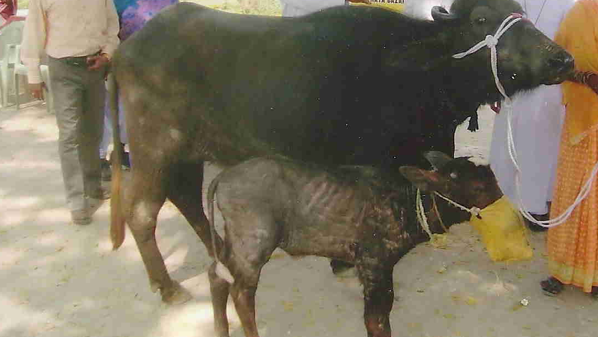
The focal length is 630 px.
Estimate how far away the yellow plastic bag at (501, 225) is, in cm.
297.5
